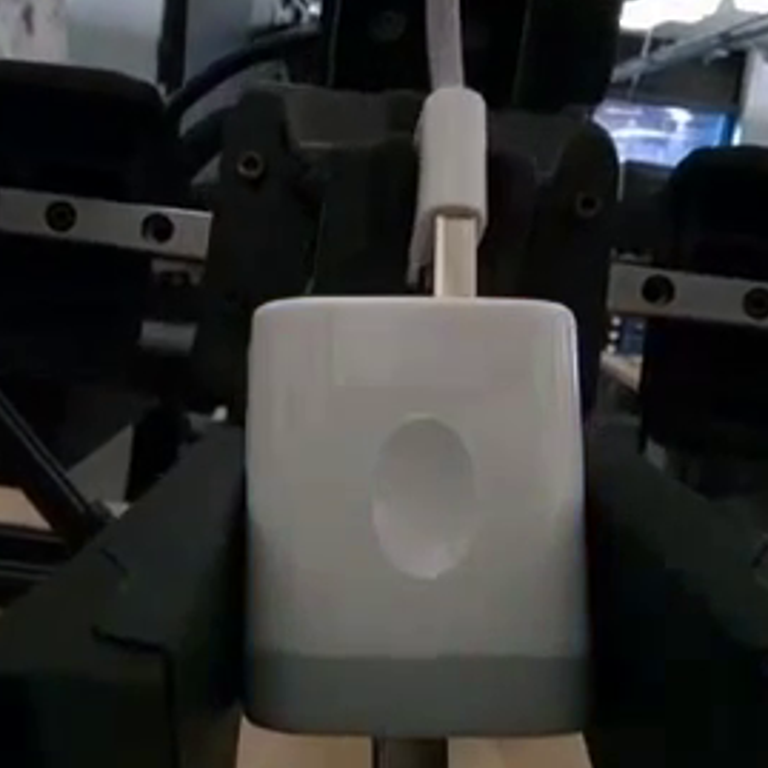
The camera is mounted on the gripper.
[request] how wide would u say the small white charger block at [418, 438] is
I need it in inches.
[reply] around 1.2 inches
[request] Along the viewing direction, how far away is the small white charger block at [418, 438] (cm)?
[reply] around 8.3 centimetres
